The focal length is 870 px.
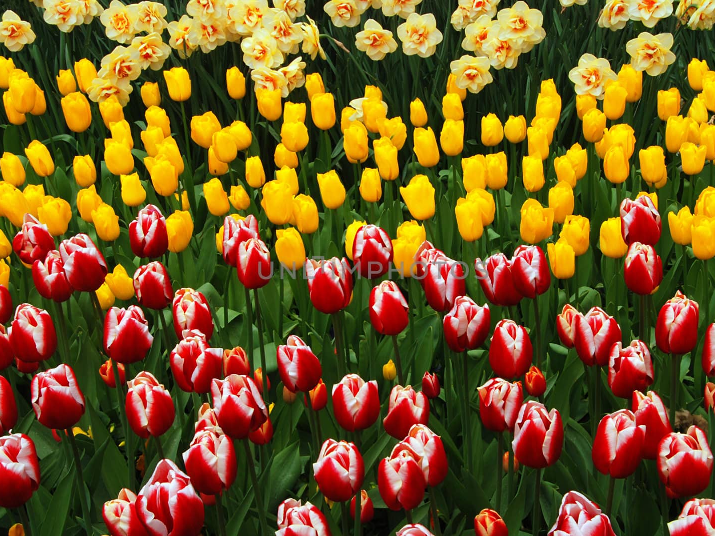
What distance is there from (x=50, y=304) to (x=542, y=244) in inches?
65.3

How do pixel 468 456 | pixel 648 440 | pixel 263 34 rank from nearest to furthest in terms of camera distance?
pixel 648 440 < pixel 468 456 < pixel 263 34

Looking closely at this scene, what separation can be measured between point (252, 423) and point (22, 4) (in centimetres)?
531

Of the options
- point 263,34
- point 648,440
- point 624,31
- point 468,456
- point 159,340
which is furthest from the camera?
point 624,31

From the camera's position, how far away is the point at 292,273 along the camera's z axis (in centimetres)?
247

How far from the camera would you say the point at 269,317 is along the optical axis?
2749 millimetres

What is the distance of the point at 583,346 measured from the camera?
1.67 m

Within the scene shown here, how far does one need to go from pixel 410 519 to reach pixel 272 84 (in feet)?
7.67

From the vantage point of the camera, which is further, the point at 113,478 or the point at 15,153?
the point at 15,153

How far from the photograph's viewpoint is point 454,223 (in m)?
3.16

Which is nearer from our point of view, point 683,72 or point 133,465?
point 133,465

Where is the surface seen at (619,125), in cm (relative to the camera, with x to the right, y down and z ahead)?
(86, -47, 285)

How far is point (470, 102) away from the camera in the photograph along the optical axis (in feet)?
13.7

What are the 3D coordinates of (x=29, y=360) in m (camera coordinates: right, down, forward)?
(-0.67, 0.19, 1.78)

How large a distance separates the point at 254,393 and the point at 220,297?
1407mm

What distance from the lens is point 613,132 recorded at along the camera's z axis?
2813mm

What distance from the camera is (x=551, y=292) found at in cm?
260

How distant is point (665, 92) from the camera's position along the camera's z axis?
311 cm

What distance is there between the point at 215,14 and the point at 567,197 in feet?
6.73

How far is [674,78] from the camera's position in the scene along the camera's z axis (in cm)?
428

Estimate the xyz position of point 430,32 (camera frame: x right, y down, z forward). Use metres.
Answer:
(0.32, -1.03, 3.80)

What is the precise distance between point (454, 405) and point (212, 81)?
2.56 meters

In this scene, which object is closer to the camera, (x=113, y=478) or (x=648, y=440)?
(x=648, y=440)
